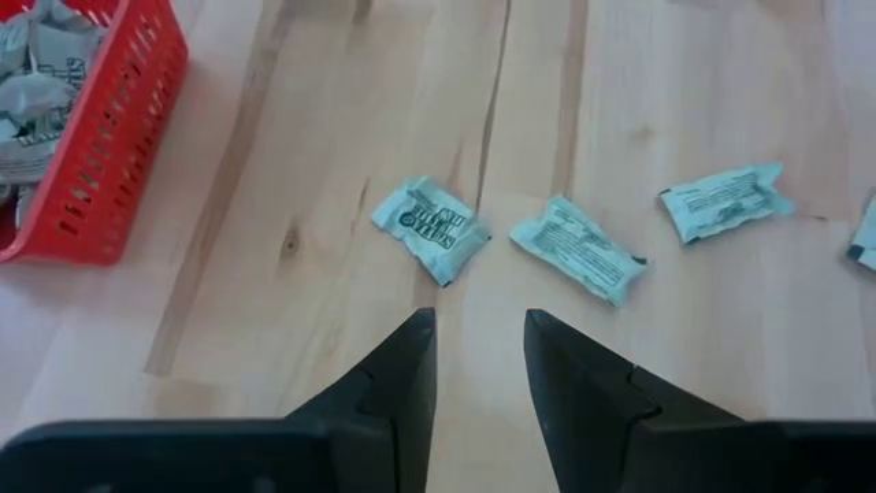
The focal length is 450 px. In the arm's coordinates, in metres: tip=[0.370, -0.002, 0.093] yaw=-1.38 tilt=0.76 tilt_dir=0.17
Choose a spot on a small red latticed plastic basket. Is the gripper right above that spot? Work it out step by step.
Small red latticed plastic basket: at (74, 232)
Where the gripper would land: (463, 376)
Offset right in the image ≈ -0.154 m
Offset up in the image ≈ 0.050 m
Image right, in the arm's axes = (cos(yaw), sin(yaw)) = (cos(-1.38), sin(-1.38)) = (0.190, -0.982)
Image up, in the arm's axes = (-sin(yaw), cos(yaw)) = (0.982, 0.190)
Move = offset right · image right + offset up · image up = -0.154 · (0.190, -0.982) + 0.050 · (0.982, 0.190) = (0.020, 0.161) m
Target = tip + move = (0.370, -0.002) + (0.020, 0.161) = (0.390, 0.159) m
Distance to move = √(0.020² + 0.161²) = 0.162 m
Lined up (within 0.02 m)? 0.162 ≥ 0.02, so no
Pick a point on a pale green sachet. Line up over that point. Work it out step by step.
Pale green sachet: at (427, 219)
Where the gripper would land: (463, 376)
Offset right in the image ≈ -0.015 m
Offset up in the image ≈ 0.069 m
Image right, in the arm's axes = (cos(yaw), sin(yaw)) = (cos(-1.38), sin(-1.38)) = (0.190, -0.982)
Image up, in the arm's axes = (-sin(yaw), cos(yaw)) = (0.982, 0.190)
Move = offset right · image right + offset up · image up = -0.015 · (0.190, -0.982) + 0.069 · (0.982, 0.190) = (0.065, 0.028) m
Target = tip + move = (0.370, -0.002) + (0.065, 0.028) = (0.435, 0.026) m
Distance to move = √(0.065² + 0.028²) = 0.071 m
Lined up before moving (within 0.02 m)? 0.071 ≥ 0.02, so no
